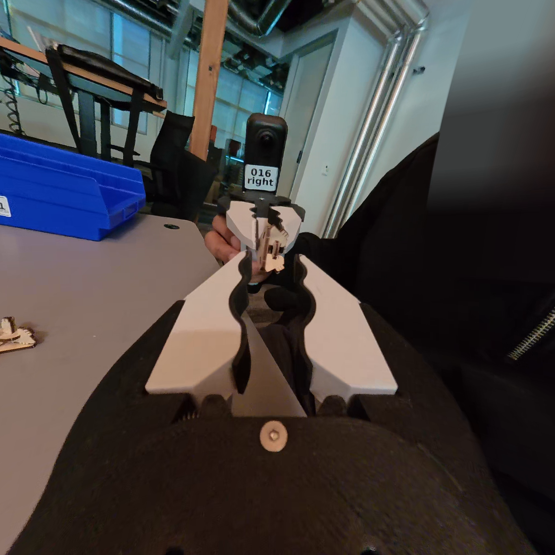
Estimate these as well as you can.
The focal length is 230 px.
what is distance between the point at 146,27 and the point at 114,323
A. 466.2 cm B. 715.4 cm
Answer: B
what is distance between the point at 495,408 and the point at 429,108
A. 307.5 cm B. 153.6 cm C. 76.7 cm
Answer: A
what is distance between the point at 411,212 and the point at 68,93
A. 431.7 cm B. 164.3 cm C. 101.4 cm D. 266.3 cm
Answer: B
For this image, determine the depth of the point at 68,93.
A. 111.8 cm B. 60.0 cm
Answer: A
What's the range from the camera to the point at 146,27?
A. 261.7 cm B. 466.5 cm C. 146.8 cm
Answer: B
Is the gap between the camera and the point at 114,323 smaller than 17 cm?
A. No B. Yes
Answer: A
